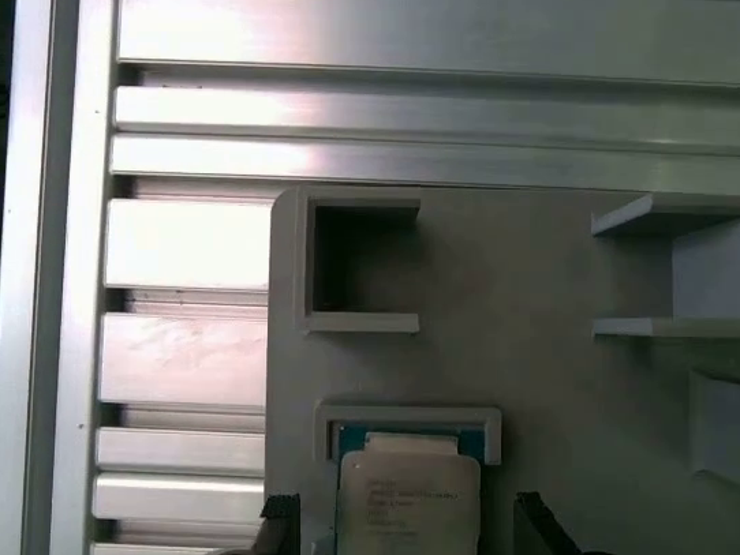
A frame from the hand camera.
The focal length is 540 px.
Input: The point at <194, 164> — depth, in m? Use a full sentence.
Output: The point at <194, 164> has a depth from the camera of 0.192 m.
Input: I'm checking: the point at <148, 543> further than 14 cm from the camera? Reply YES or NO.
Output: YES
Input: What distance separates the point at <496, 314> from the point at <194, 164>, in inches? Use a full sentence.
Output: The estimated distance from the point at <194, 164> to the point at <496, 314> is 4.6 in.
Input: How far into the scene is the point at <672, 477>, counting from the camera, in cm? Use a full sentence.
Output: Along the camera's viewing axis, the point at <672, 477> is 17.5 cm out.
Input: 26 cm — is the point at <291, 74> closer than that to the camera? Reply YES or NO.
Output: YES
